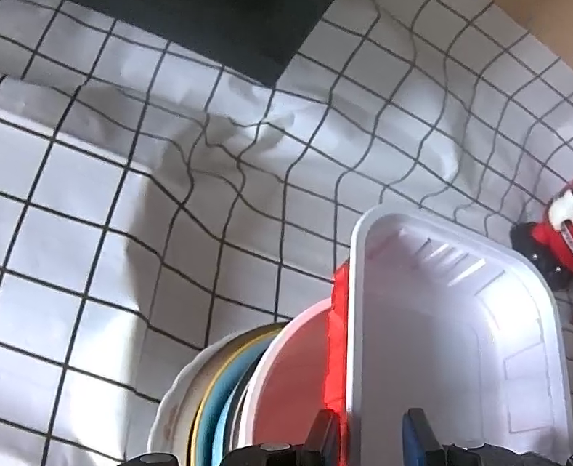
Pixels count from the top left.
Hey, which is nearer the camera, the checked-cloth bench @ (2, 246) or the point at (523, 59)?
checked-cloth bench @ (2, 246)
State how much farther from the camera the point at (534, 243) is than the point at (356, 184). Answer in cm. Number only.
7.7
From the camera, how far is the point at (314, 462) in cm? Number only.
9.9
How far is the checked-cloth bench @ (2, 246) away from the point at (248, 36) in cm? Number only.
19.0
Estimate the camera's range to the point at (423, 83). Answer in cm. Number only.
45.5
